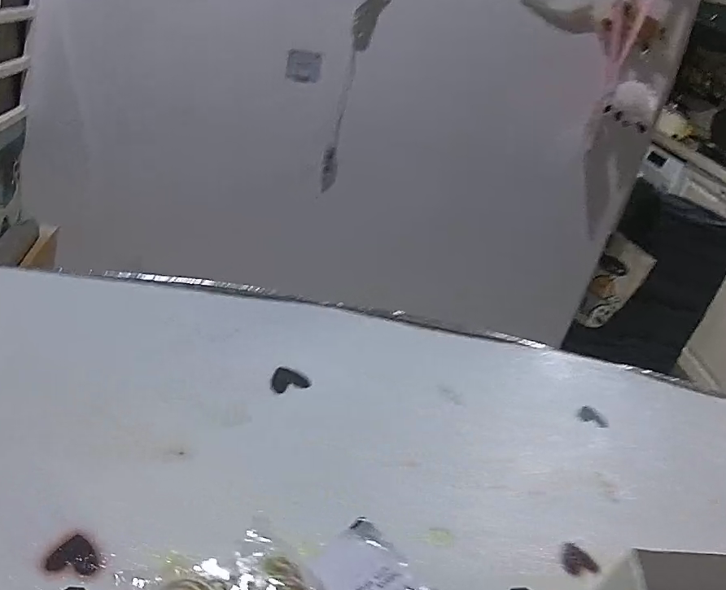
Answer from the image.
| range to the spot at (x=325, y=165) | 1075 mm. |
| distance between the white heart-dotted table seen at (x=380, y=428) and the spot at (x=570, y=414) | 180 mm. |
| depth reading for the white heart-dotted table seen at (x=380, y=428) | 392 mm. |
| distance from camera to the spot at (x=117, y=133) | 997 mm. |
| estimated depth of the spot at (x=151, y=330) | 424 mm. |
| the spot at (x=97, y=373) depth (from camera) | 368 mm. |
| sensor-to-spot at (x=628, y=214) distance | 1259 mm. |
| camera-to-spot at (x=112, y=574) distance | 243 mm. |
